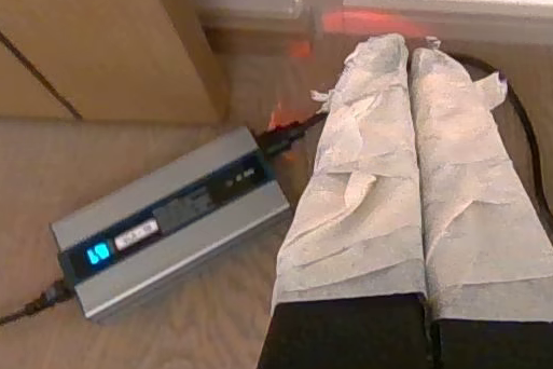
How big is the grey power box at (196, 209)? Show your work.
Physical span ≈ 22.8 cm
Edge pixels: (65, 278), (273, 170)
Span in the image = sqrt((273 - 65)^2 + (278 - 170)^2) = 234 px
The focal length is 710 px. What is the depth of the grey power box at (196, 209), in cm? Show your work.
Distance from the camera = focal length * physical span / span in the image = 710 * 22.8 / 234 = 69.2 cm
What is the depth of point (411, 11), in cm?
80.9
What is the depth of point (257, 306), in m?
0.726
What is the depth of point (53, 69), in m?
0.673
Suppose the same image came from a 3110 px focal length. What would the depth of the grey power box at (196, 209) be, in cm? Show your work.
Distance from the camera = focal length * physical span / span in the image = 3110 * 22.8 / 234 = 303.0 cm
